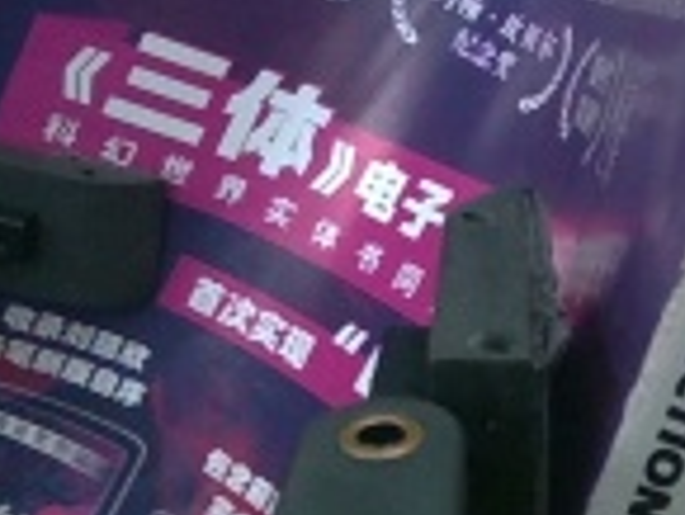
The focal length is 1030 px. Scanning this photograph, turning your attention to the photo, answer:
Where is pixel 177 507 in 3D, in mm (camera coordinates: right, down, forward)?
(-28, 45, 193)

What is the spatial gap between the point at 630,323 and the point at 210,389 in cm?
12.5

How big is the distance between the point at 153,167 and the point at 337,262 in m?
0.04

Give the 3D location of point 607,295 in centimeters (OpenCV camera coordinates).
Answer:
(2.2, 0.3, 8.4)

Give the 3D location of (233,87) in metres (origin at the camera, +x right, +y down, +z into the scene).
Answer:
(-0.018, -0.031, 0.189)

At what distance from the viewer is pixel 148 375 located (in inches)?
7.61

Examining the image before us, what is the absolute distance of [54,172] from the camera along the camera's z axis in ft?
0.59

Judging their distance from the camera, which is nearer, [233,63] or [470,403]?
[470,403]

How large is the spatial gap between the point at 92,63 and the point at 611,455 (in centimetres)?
14.2

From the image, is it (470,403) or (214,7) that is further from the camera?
(214,7)

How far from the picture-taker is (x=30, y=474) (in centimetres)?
19.7

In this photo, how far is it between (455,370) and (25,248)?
0.12 metres

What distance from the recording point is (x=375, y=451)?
0.240ft

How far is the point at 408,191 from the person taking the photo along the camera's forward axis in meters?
0.18

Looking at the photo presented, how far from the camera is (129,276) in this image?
0.19 m

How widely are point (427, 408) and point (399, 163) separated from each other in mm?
111

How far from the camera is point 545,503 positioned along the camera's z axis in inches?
3.10

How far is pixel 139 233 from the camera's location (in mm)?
186

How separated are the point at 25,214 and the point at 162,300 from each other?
27 mm

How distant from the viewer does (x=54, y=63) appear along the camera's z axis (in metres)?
0.19
